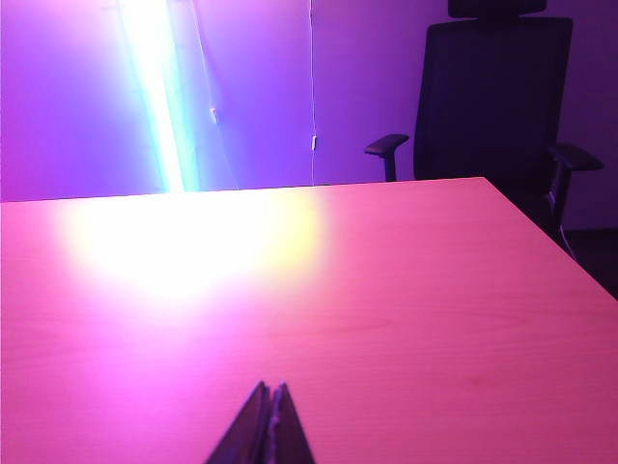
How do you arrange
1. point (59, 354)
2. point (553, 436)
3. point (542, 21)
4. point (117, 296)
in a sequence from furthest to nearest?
point (542, 21) → point (117, 296) → point (59, 354) → point (553, 436)

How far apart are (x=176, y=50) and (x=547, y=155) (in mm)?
1379

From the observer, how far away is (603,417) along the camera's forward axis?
11.54 inches

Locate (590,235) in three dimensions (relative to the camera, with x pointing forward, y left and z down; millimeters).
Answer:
(2041, -1276, 22)

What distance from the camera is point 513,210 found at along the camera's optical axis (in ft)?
2.008

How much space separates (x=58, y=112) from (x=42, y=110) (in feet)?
0.195

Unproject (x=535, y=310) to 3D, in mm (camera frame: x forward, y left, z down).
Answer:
(402, -201, 73)

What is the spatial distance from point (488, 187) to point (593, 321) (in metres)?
0.347

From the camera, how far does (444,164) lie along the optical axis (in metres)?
1.529

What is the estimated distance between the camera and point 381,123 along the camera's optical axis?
1.793 metres

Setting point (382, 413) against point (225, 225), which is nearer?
point (382, 413)

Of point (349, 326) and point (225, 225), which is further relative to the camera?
point (225, 225)

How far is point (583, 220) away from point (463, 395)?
6.709 ft

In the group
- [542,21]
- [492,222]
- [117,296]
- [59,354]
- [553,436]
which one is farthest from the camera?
[542,21]

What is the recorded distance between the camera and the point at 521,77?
1336 millimetres

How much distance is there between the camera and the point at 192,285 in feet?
1.544

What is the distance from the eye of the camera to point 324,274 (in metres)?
0.481

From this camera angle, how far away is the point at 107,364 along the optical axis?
364 millimetres

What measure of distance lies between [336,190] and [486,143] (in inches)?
36.19

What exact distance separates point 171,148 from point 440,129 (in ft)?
3.545

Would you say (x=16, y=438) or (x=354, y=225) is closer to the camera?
(x=16, y=438)

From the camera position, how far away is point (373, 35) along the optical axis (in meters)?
1.669

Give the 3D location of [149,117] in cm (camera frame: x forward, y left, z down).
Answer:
(178.8, 67.0, -45.8)
